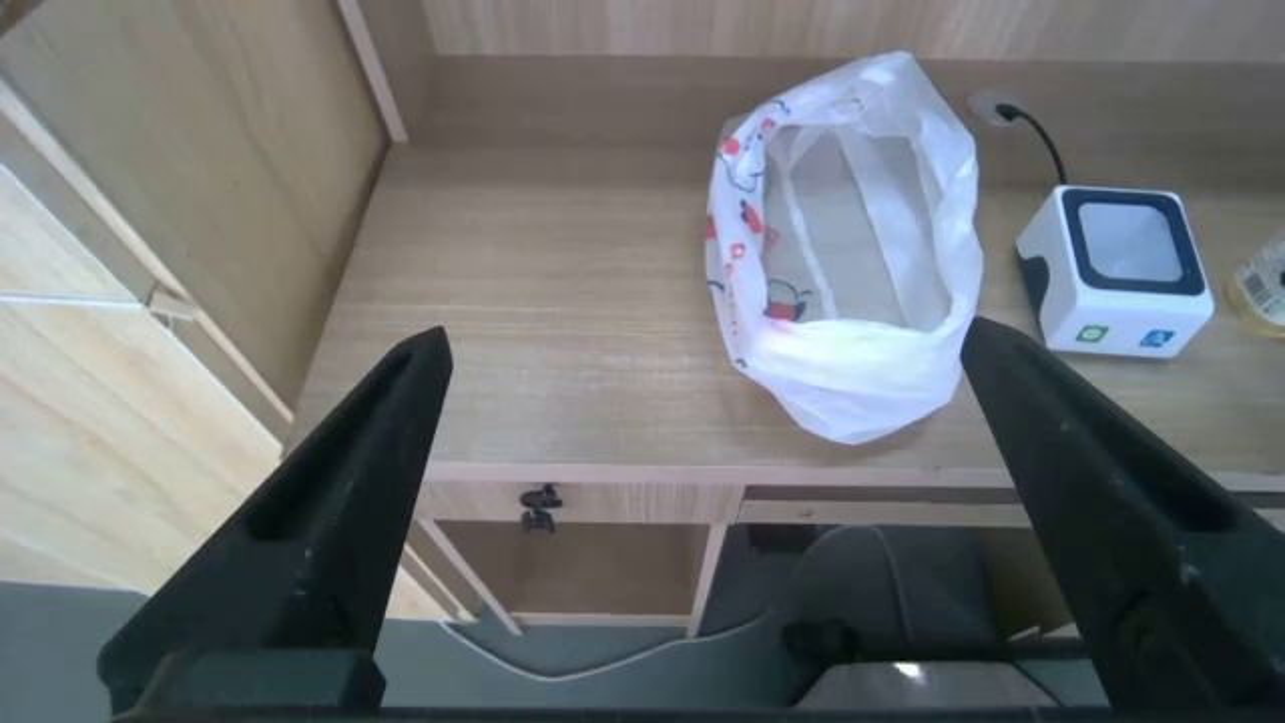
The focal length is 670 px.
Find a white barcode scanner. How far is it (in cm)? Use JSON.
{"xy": [1109, 260], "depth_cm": 44.9}
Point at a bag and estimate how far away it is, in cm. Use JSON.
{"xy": [840, 237], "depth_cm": 53.4}
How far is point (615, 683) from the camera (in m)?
1.00
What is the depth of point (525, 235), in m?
0.54
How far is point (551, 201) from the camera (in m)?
0.56
